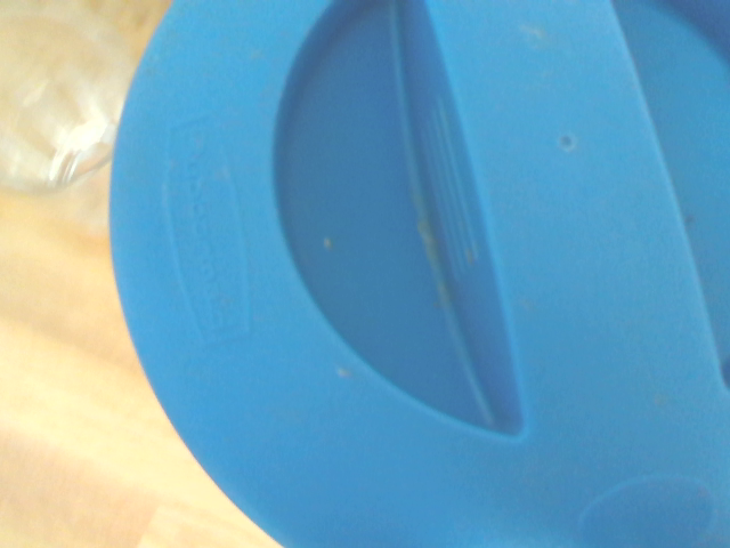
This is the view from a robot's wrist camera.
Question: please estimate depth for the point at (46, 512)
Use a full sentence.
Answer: Looking through the camera, the point at (46, 512) is about 39.2cm away.

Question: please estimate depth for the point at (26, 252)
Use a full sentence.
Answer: Looking through the camera, the point at (26, 252) is about 40.3cm away.

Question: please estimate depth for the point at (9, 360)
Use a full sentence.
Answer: Looking through the camera, the point at (9, 360) is about 39.6cm away.

